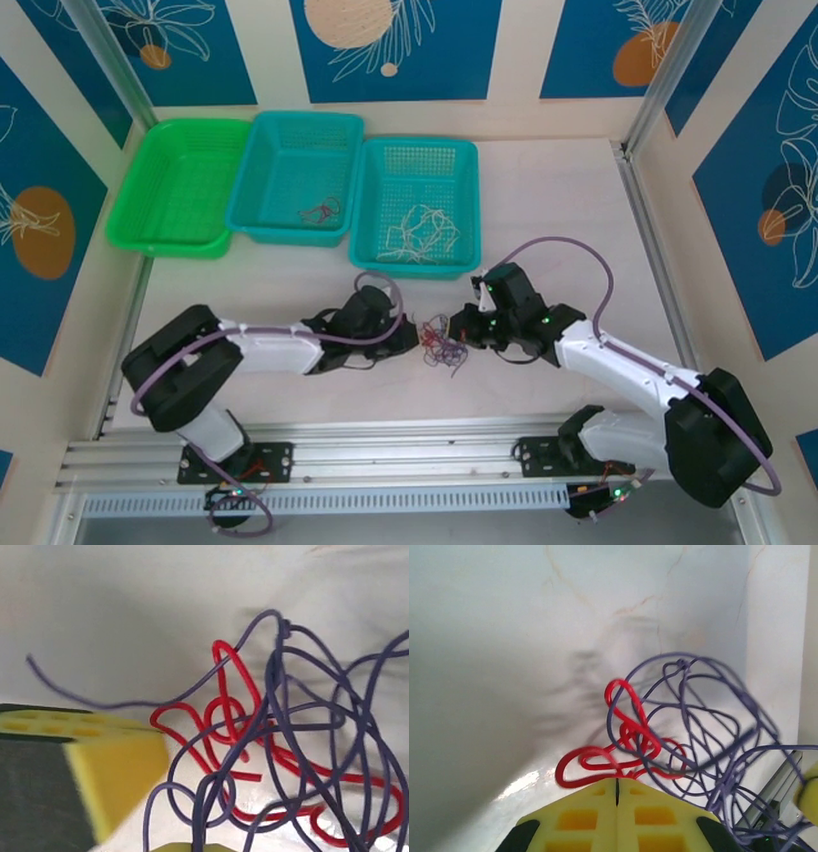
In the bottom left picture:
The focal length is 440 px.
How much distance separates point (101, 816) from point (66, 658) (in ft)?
0.462

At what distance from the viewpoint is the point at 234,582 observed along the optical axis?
0.173 m

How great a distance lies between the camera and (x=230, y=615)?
17.6 centimetres

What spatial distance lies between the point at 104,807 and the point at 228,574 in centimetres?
10.1

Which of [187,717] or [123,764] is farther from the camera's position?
[187,717]

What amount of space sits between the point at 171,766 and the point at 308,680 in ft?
0.256

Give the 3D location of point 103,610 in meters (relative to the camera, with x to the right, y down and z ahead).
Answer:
(-0.052, -0.045, 0.225)

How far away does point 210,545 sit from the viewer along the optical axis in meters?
0.178

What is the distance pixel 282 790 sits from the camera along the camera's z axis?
169mm

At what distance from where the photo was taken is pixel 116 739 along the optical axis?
0.469 feet

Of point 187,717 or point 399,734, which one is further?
point 187,717

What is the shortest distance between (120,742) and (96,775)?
0.014m

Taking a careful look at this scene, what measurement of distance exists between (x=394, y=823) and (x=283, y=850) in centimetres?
4.8

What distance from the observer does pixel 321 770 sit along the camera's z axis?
156 mm

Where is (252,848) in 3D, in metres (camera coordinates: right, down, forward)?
(0.020, 0.063, 0.181)

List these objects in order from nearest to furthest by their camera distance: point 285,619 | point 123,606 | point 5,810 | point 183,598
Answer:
point 5,810 < point 285,619 < point 183,598 < point 123,606

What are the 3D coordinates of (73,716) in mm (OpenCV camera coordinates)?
(-52, 7, 171)

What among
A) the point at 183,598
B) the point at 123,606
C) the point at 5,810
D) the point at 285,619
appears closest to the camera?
the point at 5,810

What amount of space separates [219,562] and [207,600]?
1.6 cm

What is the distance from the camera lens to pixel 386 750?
14.1 centimetres

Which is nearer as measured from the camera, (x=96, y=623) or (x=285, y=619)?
(x=285, y=619)

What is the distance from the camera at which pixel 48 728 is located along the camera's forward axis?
0.149 meters

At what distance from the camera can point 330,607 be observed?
150 mm
